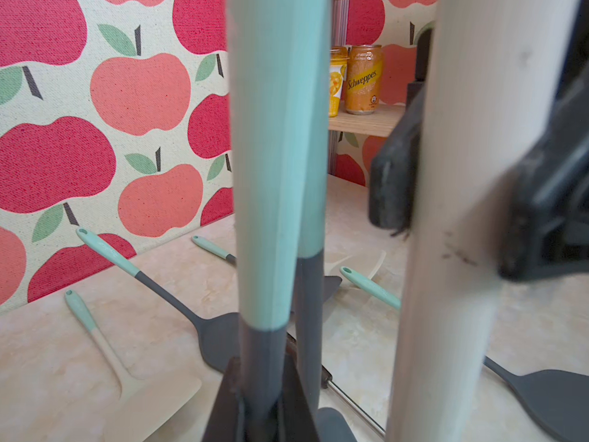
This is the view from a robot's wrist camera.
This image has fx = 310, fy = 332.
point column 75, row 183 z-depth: 47.6 centimeters
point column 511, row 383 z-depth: 39.9 centimeters
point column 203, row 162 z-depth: 65.5 centimeters
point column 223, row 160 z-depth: 69.4 centimeters
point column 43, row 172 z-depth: 43.7 centimeters
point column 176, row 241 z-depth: 60.8 centimeters
